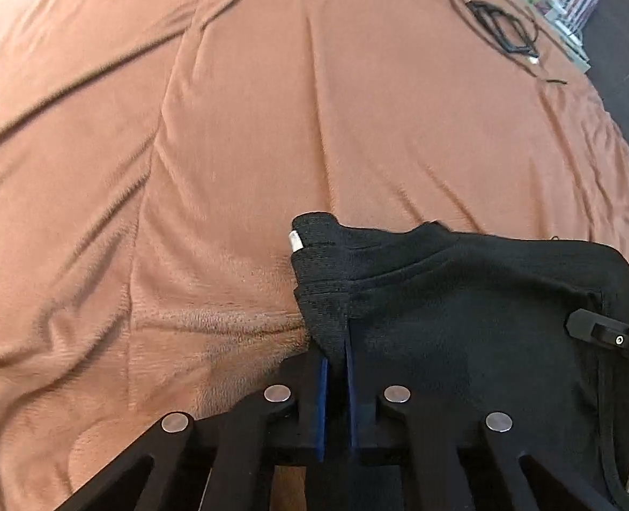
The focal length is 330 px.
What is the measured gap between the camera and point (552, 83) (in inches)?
14.70

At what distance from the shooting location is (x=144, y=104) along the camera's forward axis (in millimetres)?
148

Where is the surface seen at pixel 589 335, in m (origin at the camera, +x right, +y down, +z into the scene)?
(0.176, 0.054, 0.154)

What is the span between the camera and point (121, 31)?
15.1 cm

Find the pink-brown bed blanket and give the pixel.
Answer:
(224, 113)

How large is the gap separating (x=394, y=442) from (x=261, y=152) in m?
0.140

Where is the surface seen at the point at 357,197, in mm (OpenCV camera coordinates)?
(21, -28, 159)

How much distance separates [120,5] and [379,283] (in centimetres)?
25.9

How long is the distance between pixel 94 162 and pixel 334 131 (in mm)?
129

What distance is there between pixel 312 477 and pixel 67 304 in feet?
0.390

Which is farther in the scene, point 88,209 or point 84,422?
point 88,209

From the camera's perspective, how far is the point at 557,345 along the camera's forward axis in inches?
6.19

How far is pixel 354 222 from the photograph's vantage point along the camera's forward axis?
0.500 ft

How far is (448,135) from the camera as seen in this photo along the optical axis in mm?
205

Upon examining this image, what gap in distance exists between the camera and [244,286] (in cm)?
13.6

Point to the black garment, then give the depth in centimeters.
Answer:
[465, 301], 15.0 centimeters

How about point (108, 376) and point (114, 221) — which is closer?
point (108, 376)

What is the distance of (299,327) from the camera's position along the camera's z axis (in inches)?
5.10

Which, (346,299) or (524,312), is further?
(524,312)

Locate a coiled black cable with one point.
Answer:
(492, 16)
